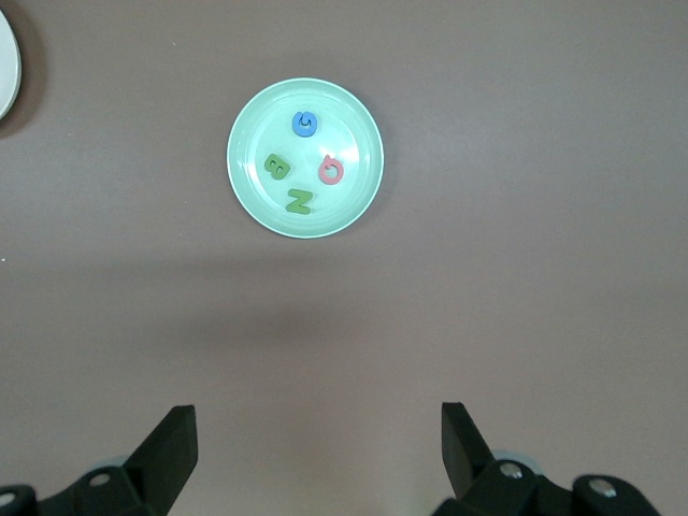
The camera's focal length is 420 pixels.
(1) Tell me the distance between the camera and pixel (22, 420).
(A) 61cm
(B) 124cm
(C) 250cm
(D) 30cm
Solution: A
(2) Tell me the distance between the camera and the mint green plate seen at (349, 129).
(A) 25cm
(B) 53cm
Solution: B
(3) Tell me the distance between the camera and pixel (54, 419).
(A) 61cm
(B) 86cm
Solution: A
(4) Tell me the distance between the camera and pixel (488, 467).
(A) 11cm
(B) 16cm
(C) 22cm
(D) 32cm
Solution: A
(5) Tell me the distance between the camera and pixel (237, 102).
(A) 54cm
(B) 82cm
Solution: A
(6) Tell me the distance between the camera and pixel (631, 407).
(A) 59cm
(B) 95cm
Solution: A
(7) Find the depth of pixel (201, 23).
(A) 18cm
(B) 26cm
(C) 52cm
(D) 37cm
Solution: C
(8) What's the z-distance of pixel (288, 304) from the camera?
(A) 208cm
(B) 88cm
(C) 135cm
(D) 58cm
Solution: D
